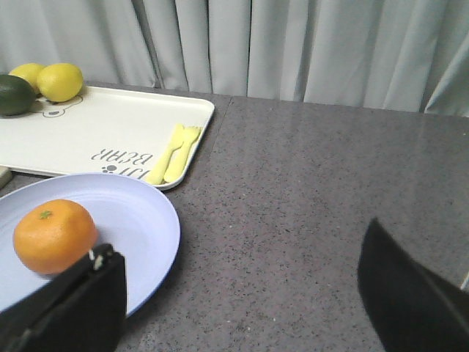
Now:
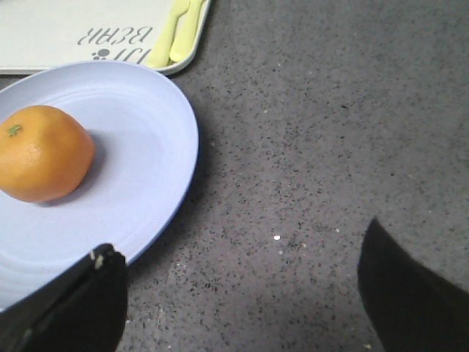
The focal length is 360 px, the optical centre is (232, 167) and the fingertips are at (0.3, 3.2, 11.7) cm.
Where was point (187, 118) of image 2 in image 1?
[172, 222]
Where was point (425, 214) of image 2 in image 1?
[337, 313]
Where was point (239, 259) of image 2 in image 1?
[197, 335]
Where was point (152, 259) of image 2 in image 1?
[128, 329]
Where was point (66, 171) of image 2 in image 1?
[76, 251]
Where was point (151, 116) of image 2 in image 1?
[143, 218]
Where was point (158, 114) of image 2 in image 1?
[149, 218]
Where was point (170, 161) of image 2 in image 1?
[154, 254]
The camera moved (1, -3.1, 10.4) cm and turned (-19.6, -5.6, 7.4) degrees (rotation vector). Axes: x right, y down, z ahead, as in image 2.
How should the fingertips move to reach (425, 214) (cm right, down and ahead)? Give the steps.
Match in image 1: (337, 313)
Lens distortion: small
With the camera's turn undone = (337, 313) rotated by (19.6, 5.6, -7.4) degrees = (378, 169)
Disparity in x = 378 - 425 = -47 px
Pixels from centre = 378 - 232 = 146 px
Depth = (focal length * move right - pixels from centre * move ahead) / disparity = (360 * 1 - 146 * 10.4) / (-47) = (360 - 1518.4) / (-47) = -1158.4 / (-47) = 24.6 cm
Right of the camera = (x - centre x) * depth / focal length = (425 - 232) * 24.6 / 360 = 13.2 cm
Down from the camera = (y - centre y) * depth / focal length = (214 - 167) * 24.6 / 360 = 3.2 cm
From the fingertips = (right, down, depth) - fingertips = (13.2, 3.2, 24.6) - (0.3, 3.2, 11.7) = (12.9, 0.0, 12.9) cm
Between the fingers? no
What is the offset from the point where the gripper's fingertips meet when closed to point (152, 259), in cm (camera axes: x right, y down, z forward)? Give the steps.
Match in image 1: (128, 329)
Lens distortion: small
With the camera's turn undone = (128, 329) rotated by (19.6, 5.6, -7.4) degrees = (185, 203)
Disparity in y = 203 - 259 = -56 px
Pixels from centre = 203 - 167 = 36 px
Depth = (focal length * move down - pixels from centre * move ahead) / disparity = (360 * (-3.1) - 36 * 10.4) / (-56) = (-1116 - 374.4) / (-56) = -1490.4 / (-56) = 26.6 cm
Right of the camera = (x - centre x) * depth / focal length = (152 - 232) * 26.6 / 360 = -5.9 cm
Down from the camera = (y - centre y) * depth / focal length = (259 - 167) * 26.6 / 360 = 6.8 cm
From the fingertips = (right, down, depth) - fingertips = (-5.9, 6.8, 26.6) - (0.3, 3.2, 11.7) = (-6.2, 3.6, 14.9) cm
Between the fingers? no
